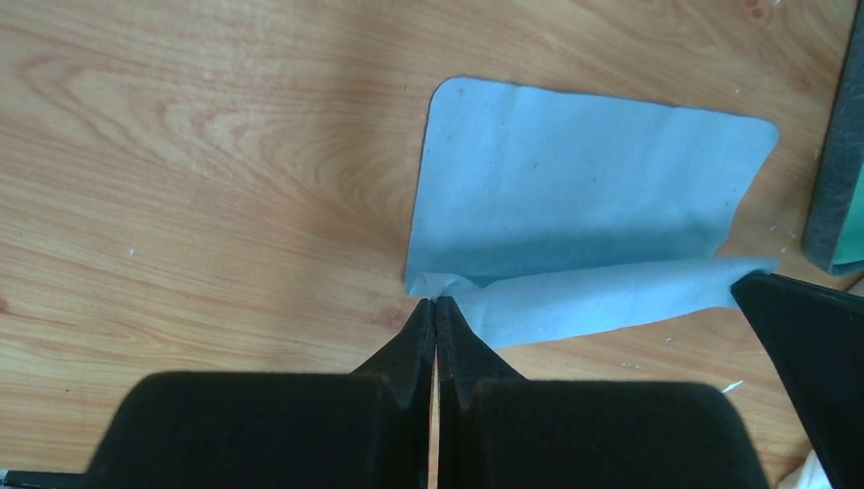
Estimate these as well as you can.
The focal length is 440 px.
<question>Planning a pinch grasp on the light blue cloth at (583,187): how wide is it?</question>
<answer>8.7 cm</answer>
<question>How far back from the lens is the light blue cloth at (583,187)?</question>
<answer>16.5 cm</answer>
